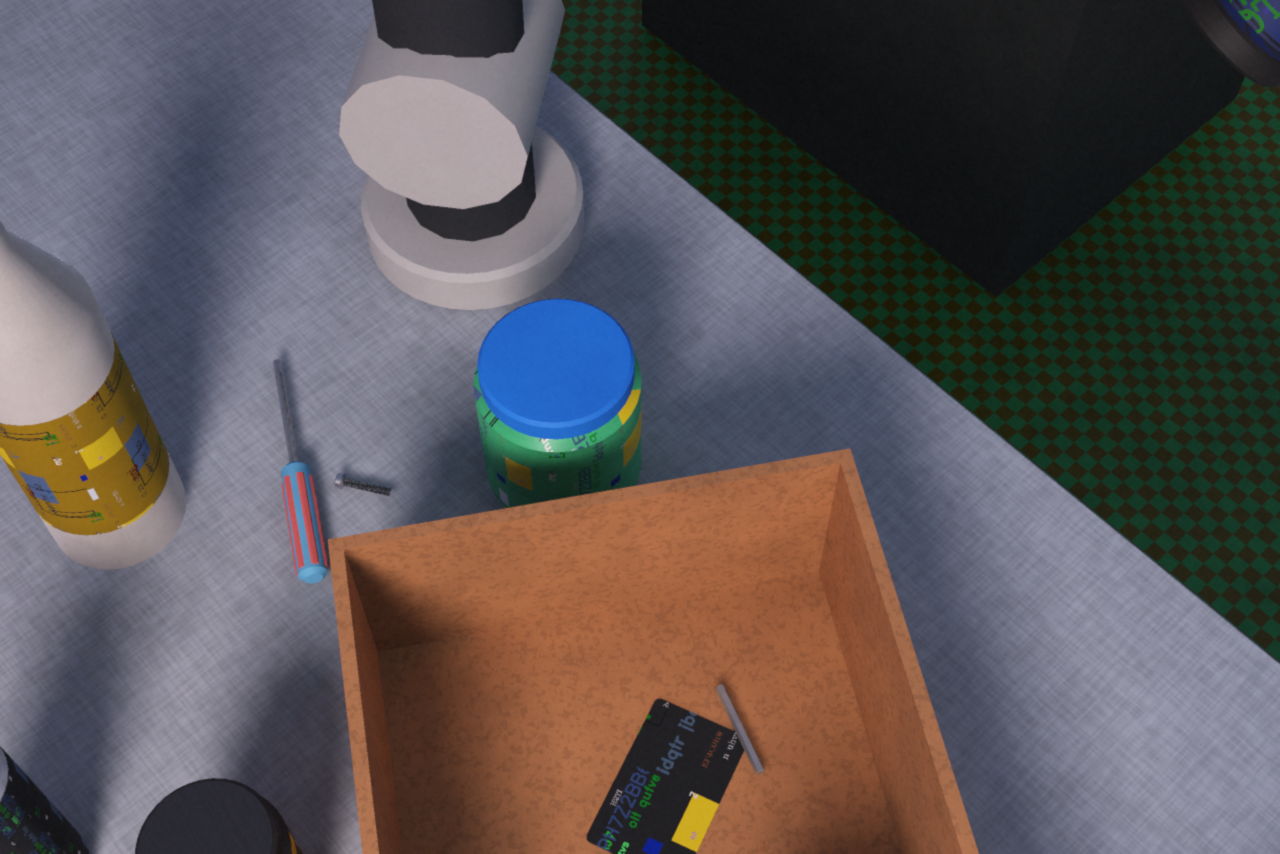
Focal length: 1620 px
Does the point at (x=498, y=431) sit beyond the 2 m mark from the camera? No
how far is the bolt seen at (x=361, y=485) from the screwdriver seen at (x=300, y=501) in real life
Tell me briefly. approx 0.037 m
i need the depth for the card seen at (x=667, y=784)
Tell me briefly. The card seen at (x=667, y=784) sits about 0.834 m away.
